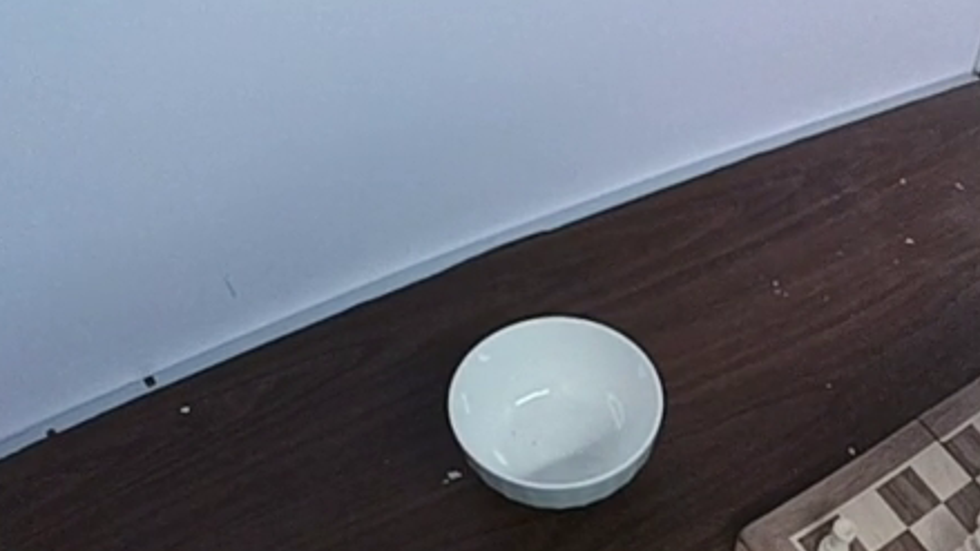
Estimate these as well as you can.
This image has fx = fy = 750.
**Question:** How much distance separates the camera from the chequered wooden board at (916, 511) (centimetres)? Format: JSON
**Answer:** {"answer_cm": 39.3}

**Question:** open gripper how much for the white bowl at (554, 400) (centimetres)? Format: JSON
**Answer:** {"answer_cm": 11.8}

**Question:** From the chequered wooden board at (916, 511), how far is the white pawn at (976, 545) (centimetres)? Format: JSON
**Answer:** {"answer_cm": 4.1}

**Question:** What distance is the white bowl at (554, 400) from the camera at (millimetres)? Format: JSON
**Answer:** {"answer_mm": 460}

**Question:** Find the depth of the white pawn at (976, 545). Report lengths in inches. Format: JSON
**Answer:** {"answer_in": 14.5}

